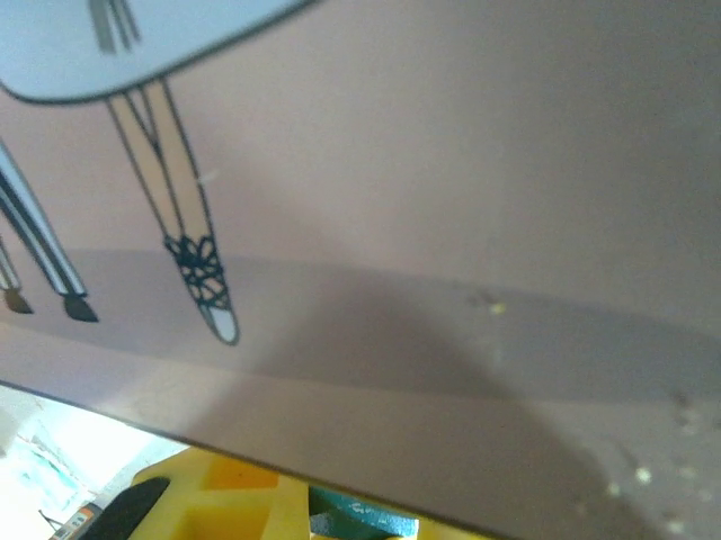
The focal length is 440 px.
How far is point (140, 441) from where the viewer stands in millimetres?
302

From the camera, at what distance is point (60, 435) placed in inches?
14.62

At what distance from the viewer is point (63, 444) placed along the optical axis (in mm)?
381

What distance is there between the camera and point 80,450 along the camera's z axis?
1.200 ft

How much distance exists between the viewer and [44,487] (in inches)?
18.28

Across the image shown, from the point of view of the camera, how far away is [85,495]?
42.7 cm

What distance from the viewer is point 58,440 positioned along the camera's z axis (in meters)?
0.38
